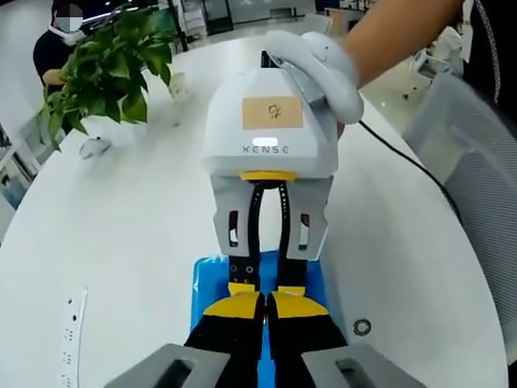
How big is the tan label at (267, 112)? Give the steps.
Physical size ≈ 2.6 cm
Edges: (242, 113), (302, 111)
Size in the image = sqrt((302 - 242)^2 + (113 - 111)^2) = 60 px
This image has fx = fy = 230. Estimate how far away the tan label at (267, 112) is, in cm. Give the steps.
Depth = focal length * physical size / size in the image = 230 * 2.6 / 60 = 10.0 cm
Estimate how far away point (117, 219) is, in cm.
34.1
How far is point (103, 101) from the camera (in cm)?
34.4
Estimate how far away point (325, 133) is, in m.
0.112
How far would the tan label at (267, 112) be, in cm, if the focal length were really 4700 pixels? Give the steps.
Depth = focal length * physical size / size in the image = 4700 * 2.6 / 60 = 203.7 cm
